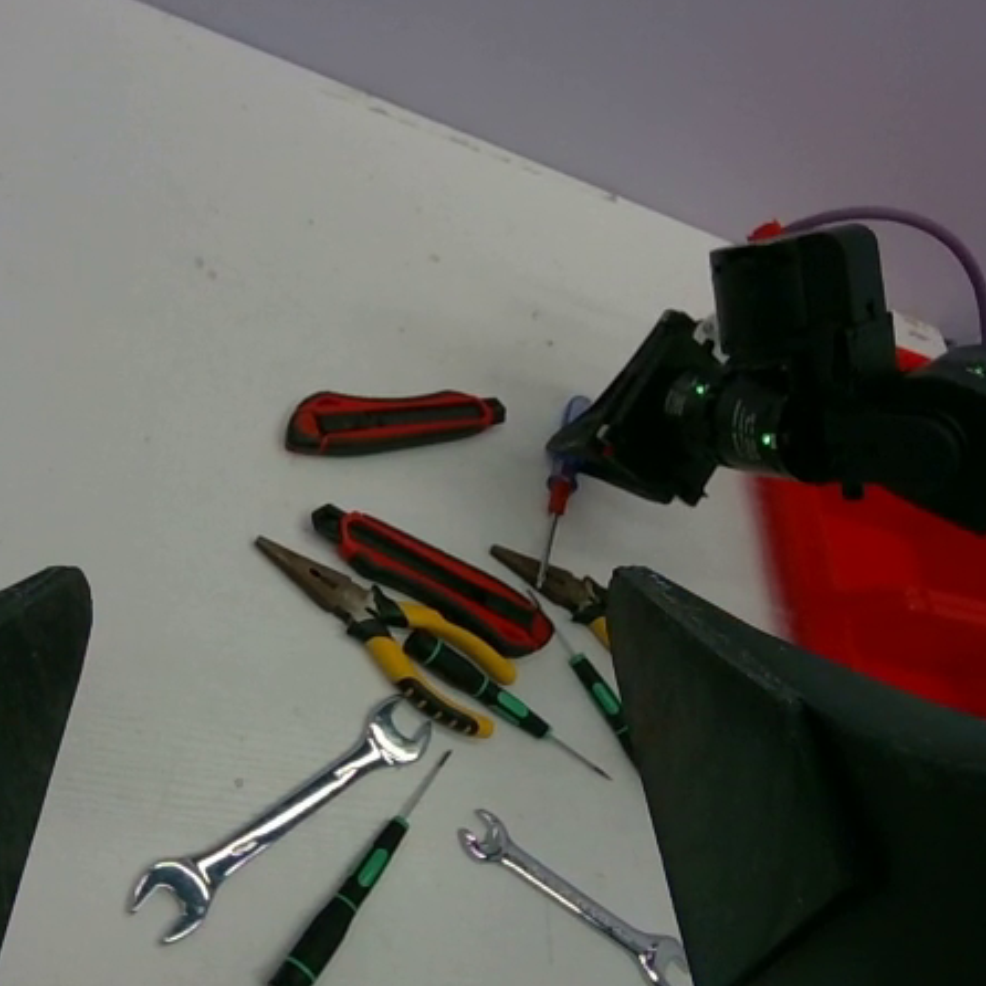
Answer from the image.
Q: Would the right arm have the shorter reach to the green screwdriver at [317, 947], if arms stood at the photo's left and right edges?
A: no
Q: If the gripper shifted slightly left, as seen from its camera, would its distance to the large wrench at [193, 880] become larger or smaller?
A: smaller
